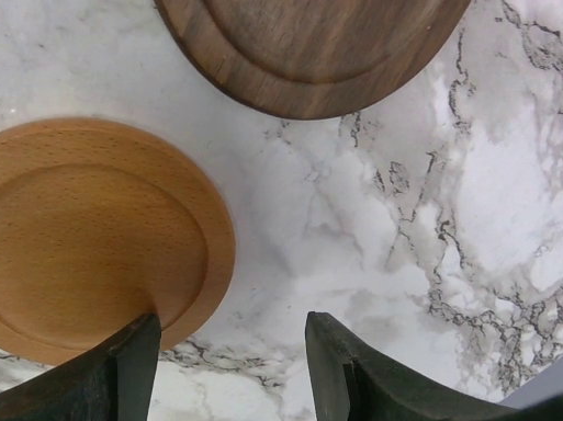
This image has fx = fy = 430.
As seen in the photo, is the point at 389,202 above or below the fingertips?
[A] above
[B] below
[A]
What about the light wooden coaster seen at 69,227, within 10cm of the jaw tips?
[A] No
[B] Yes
[B]
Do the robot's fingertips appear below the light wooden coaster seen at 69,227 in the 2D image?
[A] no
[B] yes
[B]
